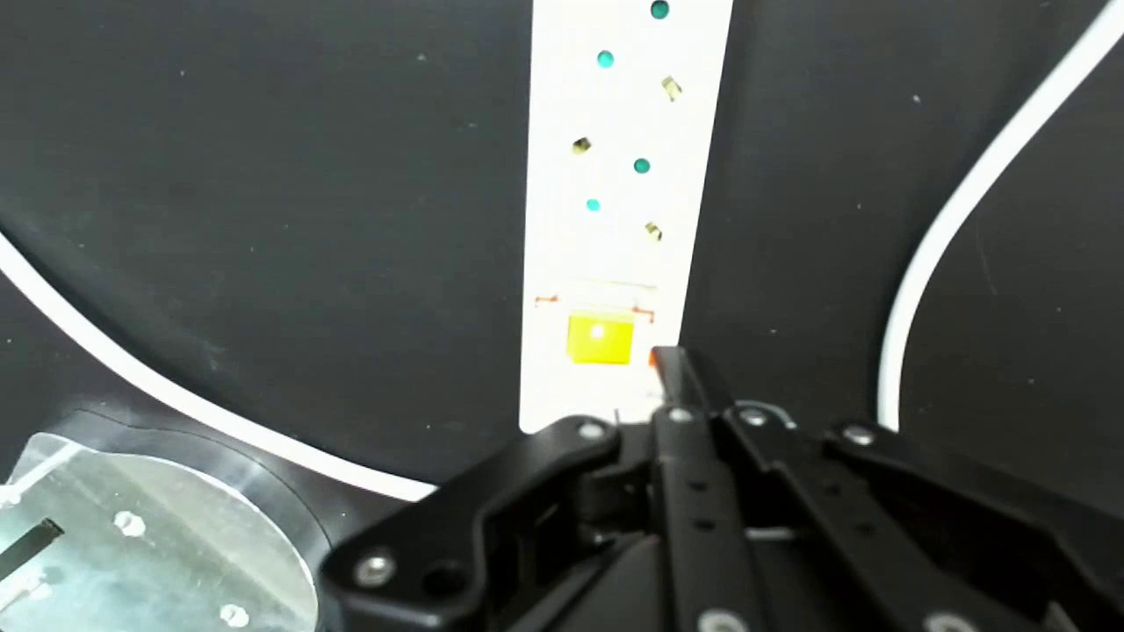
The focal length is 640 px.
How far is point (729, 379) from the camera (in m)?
0.242
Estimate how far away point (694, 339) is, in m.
0.236
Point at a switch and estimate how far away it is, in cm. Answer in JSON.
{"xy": [601, 340], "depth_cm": 20.4}
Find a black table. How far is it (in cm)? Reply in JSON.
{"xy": [351, 220], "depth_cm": 24.2}
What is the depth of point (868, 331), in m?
0.224
